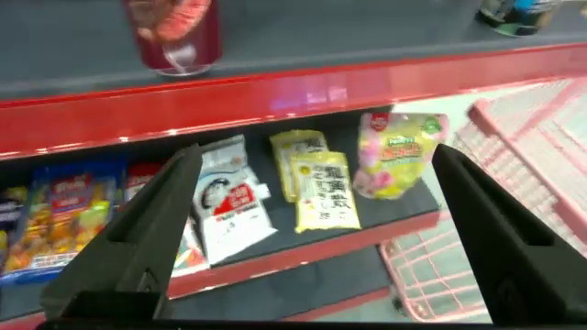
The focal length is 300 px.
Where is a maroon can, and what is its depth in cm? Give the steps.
Position in the image: (174, 24)
Endpoints: (136, 38), (218, 38)
Span in pixels = 218 - 136 = 82 px
Physical span ≈ 5.7 cm
Depth = focal length · physical span / span in pixels = 300 · 5.7 / 82 = 20.9 cm
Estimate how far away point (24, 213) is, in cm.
55.5
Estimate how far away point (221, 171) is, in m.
0.623
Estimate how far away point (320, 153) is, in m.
0.713
